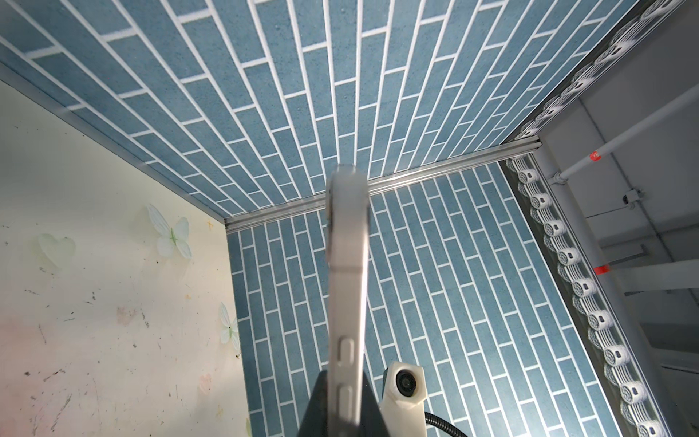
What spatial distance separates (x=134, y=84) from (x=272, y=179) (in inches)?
11.70

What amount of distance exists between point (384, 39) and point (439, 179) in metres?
0.47

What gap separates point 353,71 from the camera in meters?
0.37

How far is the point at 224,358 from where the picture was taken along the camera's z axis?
0.52m

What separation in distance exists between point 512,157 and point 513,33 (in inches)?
17.48

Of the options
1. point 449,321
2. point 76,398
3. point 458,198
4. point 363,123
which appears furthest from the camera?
point 458,198

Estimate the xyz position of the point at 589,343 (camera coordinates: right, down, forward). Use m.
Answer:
(0.626, 0.242, 0.611)

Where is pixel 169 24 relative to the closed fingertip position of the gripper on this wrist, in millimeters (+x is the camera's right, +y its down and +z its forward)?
(-180, -263, 166)

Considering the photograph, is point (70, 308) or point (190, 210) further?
point (190, 210)

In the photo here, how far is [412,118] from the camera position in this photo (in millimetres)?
509

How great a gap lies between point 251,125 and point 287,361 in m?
0.53

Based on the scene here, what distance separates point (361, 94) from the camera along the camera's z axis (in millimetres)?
414

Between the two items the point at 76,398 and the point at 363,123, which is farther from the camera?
the point at 363,123

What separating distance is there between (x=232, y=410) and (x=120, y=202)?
0.42m

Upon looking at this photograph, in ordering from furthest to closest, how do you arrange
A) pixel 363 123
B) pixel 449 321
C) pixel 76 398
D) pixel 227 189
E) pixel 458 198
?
pixel 458 198 > pixel 449 321 > pixel 227 189 > pixel 363 123 > pixel 76 398

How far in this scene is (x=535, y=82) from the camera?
19.81 inches

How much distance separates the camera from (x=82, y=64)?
274 mm

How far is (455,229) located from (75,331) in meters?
0.76

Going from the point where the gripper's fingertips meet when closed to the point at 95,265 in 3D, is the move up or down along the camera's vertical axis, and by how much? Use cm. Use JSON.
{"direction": "up", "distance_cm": 2.2}

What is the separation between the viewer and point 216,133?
16.15 inches

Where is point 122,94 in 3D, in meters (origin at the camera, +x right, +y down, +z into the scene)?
(-0.278, -0.174, 0.314)

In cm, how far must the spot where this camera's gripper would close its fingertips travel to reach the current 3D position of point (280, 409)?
64.8

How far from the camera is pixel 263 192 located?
0.63 m

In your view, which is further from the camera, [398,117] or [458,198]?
[458,198]

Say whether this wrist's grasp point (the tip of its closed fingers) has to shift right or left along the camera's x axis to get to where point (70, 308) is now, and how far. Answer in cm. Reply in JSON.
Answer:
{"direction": "left", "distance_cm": 27.8}

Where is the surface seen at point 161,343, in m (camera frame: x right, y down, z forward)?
(-0.262, 0.142, 0.359)

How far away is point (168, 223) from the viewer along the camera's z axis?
1.428ft
